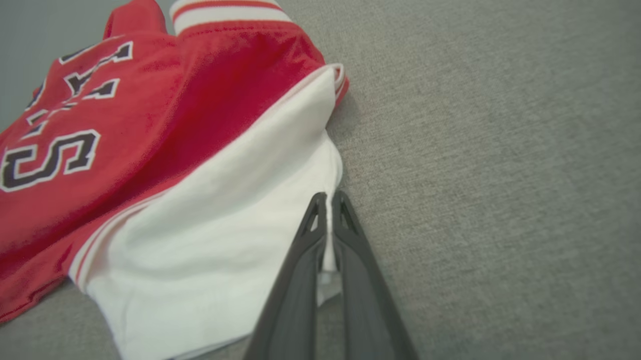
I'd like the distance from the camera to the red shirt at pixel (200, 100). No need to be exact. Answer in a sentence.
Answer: In this image, the depth of the red shirt at pixel (200, 100) is roughly 11 cm.
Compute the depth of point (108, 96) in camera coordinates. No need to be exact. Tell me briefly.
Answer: The distance between the lens and point (108, 96) is 13 cm.
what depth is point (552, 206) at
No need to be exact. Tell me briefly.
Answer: Point (552, 206) appears at a camera distance of 9 cm.
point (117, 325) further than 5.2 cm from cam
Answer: yes
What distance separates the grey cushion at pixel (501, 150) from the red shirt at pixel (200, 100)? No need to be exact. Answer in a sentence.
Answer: Going straight from the grey cushion at pixel (501, 150) to the red shirt at pixel (200, 100) covers 13 cm.
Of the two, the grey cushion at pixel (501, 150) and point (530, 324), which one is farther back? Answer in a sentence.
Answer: Of the pair the grey cushion at pixel (501, 150) and point (530, 324), the one farther out is the grey cushion at pixel (501, 150).
